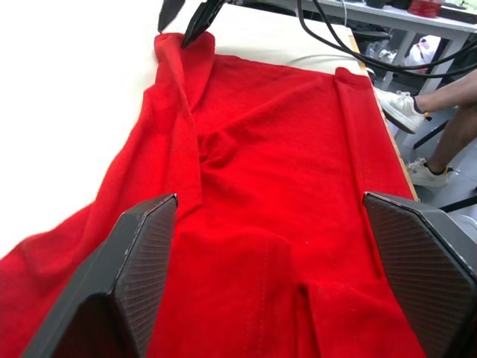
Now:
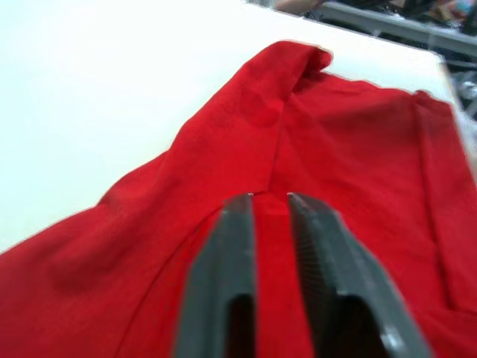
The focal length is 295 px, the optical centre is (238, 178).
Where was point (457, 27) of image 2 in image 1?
[367, 1]
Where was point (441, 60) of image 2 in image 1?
[350, 32]
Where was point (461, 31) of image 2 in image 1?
[370, 4]
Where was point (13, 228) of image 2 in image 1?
out of view
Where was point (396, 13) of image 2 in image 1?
out of view
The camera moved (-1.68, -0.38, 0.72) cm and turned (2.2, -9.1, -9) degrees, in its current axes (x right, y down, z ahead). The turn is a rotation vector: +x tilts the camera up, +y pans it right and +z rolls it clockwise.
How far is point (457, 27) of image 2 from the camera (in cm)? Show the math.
In image 1: (367, 1)
Lens distortion: small
Without the rotation = (367, 1) rotated by (-2.2, 9.1, 9) degrees = (452, 28)
Shift in x = 452 - 457 = -5 px, too small to triangulate
Estimated depth ~ 93.4 cm
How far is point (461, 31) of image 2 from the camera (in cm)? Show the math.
In image 1: (370, 4)
Lens distortion: small
Without the rotation = (370, 4) rotated by (-2.2, 9.1, 9) degrees = (455, 31)
Shift in x = 455 - 461 = -6 px, too small to triangulate
Estimated depth ~ 92.2 cm
